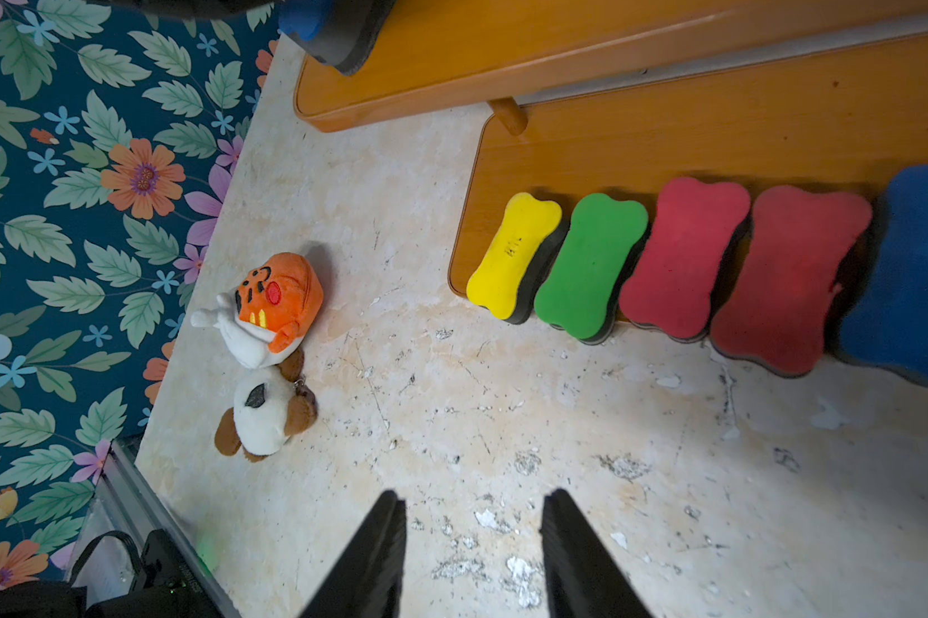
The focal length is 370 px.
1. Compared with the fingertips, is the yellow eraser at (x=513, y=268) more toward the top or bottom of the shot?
top
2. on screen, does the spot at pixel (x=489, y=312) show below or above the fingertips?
above
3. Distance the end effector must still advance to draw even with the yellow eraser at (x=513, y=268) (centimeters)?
approximately 13.8 cm
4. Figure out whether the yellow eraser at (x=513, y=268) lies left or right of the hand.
right
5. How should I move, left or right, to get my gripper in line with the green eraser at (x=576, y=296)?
right
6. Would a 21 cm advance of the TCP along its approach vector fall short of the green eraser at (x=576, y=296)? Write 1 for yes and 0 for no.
0
